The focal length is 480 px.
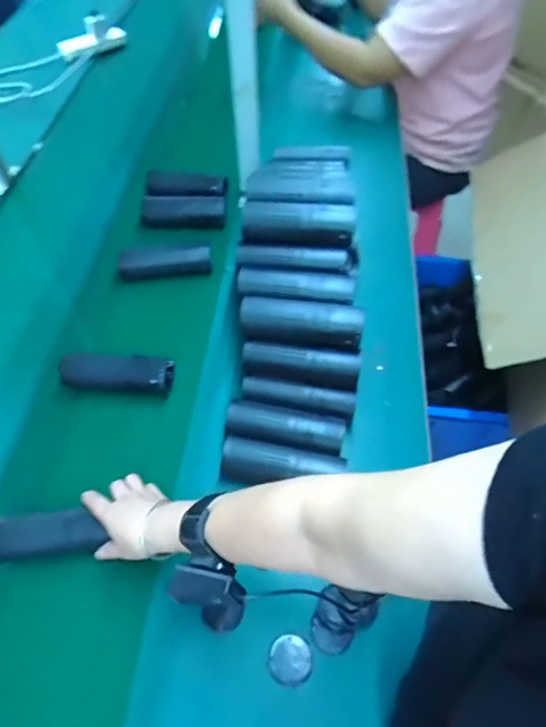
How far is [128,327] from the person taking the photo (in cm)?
82.7

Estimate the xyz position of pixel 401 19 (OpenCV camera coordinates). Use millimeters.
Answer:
(318, -854, 1178)

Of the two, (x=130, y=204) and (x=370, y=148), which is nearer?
(x=130, y=204)

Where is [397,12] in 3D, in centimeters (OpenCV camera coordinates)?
(31.7, -88.9, 120.2)

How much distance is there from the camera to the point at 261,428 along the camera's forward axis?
0.646 metres

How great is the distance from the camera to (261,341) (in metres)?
0.649

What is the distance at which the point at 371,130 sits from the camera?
45.33 inches

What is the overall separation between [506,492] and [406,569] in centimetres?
11.6

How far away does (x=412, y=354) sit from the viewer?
768 mm

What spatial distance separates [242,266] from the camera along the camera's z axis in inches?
27.09

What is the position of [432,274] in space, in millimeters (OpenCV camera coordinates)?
(449, -252, 1339)

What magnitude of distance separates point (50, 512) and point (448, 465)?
499 mm

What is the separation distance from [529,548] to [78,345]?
0.758 m

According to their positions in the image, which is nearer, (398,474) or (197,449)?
(398,474)

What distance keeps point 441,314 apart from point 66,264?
3.288 ft

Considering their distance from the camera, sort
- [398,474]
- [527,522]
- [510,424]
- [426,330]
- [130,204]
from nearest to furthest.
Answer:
1. [527,522]
2. [398,474]
3. [130,204]
4. [510,424]
5. [426,330]

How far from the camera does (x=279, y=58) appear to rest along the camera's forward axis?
1255mm

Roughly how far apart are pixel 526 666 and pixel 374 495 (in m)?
0.130

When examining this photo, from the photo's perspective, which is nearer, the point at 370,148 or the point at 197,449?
the point at 197,449

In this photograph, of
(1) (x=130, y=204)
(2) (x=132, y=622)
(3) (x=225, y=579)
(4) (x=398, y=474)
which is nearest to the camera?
(4) (x=398, y=474)

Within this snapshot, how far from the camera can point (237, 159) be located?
3.024 feet

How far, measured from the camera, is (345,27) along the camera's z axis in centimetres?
150.8

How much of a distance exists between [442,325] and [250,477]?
0.963 metres
